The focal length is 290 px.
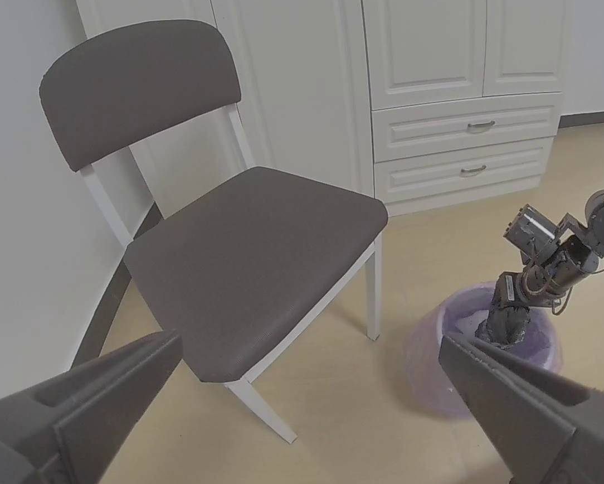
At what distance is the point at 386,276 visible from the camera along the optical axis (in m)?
0.916

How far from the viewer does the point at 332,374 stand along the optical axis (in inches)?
28.14

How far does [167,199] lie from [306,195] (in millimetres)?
666

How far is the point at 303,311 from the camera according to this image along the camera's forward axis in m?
0.372

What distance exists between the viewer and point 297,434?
2.033ft

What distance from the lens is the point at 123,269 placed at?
3.454 feet

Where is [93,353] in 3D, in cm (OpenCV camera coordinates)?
(-67.4, 38.4, 80.6)

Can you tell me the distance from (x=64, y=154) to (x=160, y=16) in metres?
0.498

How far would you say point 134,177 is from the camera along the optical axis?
1165 mm

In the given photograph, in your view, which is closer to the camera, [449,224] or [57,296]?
[57,296]

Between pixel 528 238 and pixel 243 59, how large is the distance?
0.775 meters

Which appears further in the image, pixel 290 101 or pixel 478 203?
pixel 478 203

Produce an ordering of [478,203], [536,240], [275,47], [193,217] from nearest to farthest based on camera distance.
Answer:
[536,240]
[193,217]
[275,47]
[478,203]

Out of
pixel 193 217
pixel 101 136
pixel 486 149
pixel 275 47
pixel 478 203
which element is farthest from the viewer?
pixel 478 203

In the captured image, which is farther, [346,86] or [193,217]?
[346,86]

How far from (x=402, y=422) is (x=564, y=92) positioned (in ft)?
4.056

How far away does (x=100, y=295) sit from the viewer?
0.896 meters

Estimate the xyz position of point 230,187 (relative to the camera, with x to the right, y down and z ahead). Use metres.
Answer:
(-0.155, -0.115, 0.606)

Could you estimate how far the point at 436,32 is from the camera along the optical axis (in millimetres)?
649

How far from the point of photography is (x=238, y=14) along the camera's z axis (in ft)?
1.980

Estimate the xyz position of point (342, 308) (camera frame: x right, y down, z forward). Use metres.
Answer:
(0.121, 0.199, 0.857)

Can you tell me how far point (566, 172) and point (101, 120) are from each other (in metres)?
1.816

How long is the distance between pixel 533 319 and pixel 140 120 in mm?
833
